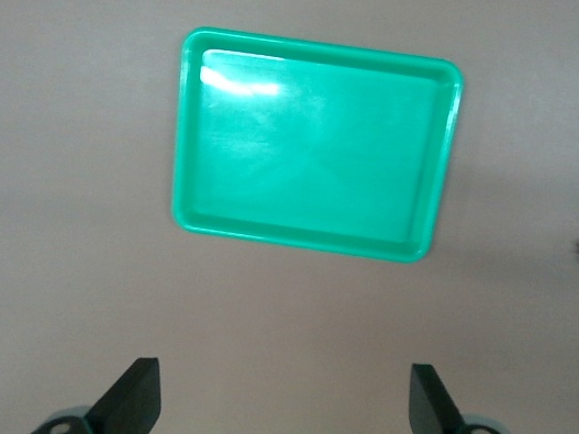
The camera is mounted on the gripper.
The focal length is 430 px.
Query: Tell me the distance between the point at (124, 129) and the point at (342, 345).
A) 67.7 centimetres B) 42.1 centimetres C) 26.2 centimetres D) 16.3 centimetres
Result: B
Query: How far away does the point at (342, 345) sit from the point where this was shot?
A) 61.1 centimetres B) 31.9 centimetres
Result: A
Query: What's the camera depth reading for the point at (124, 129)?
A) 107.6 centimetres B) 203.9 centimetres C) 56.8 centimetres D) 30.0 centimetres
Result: C
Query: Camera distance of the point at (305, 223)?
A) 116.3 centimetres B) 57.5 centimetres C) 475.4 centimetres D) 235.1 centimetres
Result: B
